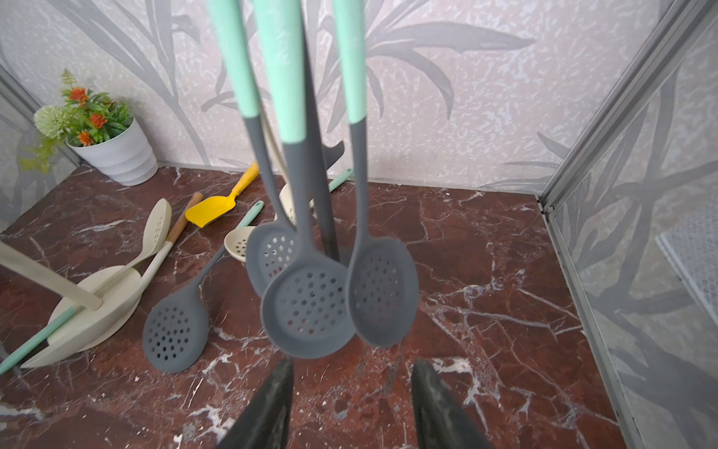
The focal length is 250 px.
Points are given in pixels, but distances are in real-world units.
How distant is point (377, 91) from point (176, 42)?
37.4cm

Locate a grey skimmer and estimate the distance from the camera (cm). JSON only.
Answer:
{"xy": [382, 291], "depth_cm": 25.6}

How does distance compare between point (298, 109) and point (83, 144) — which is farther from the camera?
point (83, 144)

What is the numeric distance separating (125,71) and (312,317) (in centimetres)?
62.0

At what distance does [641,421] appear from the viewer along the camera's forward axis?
1.027 feet

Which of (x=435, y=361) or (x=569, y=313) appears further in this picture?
(x=569, y=313)

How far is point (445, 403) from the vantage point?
0.07 metres

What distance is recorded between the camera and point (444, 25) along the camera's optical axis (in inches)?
14.80

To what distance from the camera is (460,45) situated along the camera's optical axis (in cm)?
39.0

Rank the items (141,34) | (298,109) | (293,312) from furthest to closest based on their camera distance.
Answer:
1. (141,34)
2. (293,312)
3. (298,109)

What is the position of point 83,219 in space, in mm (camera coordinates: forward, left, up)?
(547, 581, 14)

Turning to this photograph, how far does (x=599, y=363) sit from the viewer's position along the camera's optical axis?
34.4cm

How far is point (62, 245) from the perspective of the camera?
0.51m

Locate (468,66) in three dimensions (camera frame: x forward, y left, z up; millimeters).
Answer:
(408, -190, 241)

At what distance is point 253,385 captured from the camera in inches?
13.60

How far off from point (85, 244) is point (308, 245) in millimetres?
575

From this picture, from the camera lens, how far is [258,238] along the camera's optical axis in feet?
0.98

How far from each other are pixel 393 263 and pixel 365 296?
0.05m
